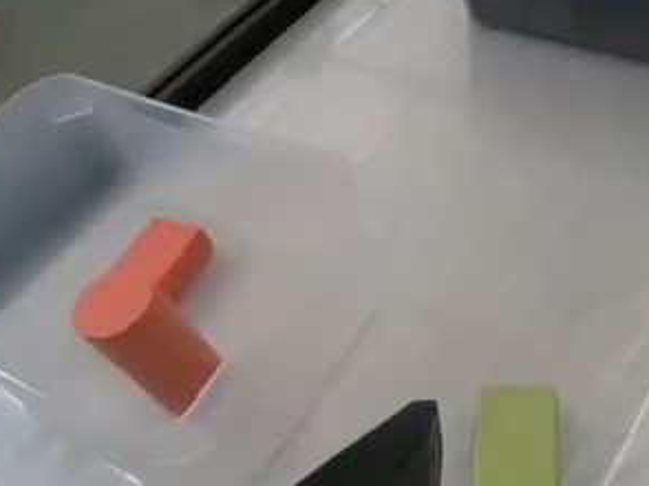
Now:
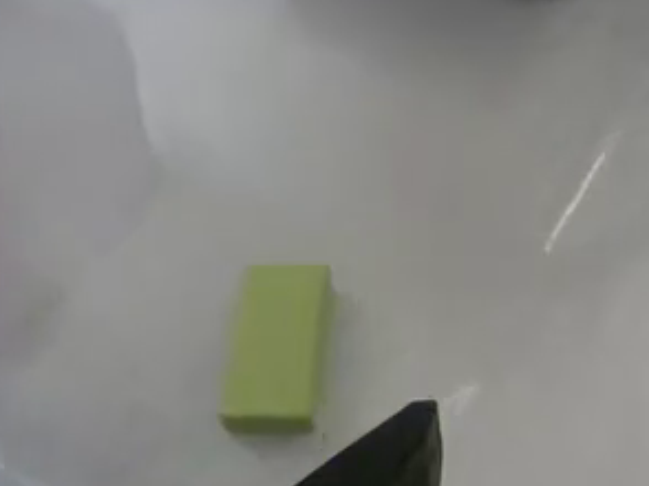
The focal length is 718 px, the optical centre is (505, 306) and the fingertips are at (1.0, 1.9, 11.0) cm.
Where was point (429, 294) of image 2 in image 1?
out of view
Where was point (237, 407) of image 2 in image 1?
out of view
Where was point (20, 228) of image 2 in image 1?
[274, 357]
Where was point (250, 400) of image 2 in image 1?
out of view
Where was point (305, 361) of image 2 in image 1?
out of view
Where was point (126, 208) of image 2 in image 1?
[362, 333]
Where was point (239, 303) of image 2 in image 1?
[477, 430]
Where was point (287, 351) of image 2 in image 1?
[528, 479]
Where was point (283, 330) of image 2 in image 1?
[522, 457]
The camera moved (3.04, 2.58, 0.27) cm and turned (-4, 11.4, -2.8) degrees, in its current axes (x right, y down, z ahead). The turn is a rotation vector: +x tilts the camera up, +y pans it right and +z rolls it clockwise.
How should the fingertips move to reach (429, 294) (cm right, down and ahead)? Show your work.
Match in image 1: out of view, so can't triangulate
Estimated depth ≈ 27.4 cm
Right of the camera = (x - centre x) · depth / focal length = (429 - 505) · 27.4 / 718 = -2.9 cm
Down from the camera = (y - centre y) · depth / focal length = (294 - 306) · 27.4 / 718 = -0.5 cm
From the fingertips = (right, down, depth) - fingertips = (-2.9, -0.5, 27.4) - (1.0, 1.9, 11.0) = (-3.9, -2.4, 16.4) cm
Between the fingers? no
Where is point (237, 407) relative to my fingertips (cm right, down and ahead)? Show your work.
Match in image 1: out of view, so can't triangulate
Estimated depth ≈ 23.2 cm
Right of the camera = (x - centre x) · depth / focal length = (237 - 505) · 23.2 / 718 = -8.7 cm
Down from the camera = (y - centre y) · depth / focal length = (407 - 306) · 23.2 / 718 = 3.3 cm
From the fingertips = (right, down, depth) - fingertips = (-8.7, 3.3, 23.2) - (1.0, 1.9, 11.0) = (-9.7, 1.4, 12.2) cm
Between the fingers? no
